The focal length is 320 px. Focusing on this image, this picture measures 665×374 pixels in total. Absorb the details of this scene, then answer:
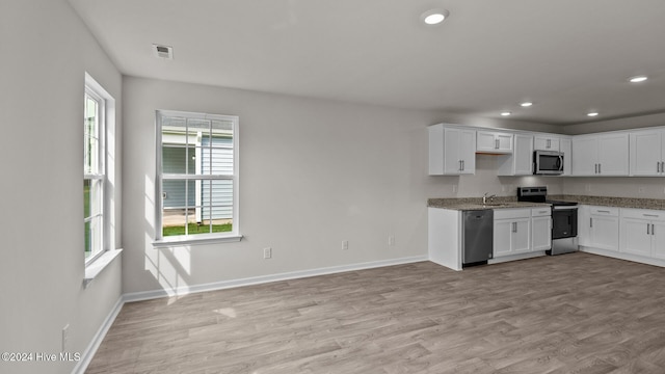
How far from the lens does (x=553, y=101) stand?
4473 mm

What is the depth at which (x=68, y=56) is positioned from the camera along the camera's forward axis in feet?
6.63

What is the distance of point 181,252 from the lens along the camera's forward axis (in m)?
3.69

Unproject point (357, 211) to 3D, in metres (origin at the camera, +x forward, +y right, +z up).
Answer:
(4.69, 0.37, -0.36)

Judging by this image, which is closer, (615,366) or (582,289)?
(615,366)

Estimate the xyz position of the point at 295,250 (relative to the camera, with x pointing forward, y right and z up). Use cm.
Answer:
(429, -49, -86)

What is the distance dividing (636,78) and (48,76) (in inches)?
203

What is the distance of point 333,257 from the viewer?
4523mm

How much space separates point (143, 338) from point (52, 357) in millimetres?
927

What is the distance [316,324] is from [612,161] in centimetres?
589

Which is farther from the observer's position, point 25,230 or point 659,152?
point 659,152

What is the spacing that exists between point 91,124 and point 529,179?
6.92m

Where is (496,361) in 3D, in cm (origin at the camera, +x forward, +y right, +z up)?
(232, 119, -127)

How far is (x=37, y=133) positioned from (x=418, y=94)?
3748mm

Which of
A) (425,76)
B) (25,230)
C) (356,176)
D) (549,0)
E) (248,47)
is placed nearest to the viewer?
(25,230)

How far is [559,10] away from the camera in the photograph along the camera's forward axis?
6.85 ft

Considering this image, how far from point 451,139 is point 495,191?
5.44 ft

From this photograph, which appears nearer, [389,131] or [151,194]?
[151,194]

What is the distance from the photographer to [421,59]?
9.71 ft

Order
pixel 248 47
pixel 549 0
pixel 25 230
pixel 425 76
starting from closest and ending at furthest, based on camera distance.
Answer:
pixel 25 230 → pixel 549 0 → pixel 248 47 → pixel 425 76

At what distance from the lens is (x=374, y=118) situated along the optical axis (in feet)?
15.7

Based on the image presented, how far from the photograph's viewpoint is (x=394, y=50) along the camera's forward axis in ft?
9.05

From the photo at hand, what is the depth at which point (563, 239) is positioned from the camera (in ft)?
18.6
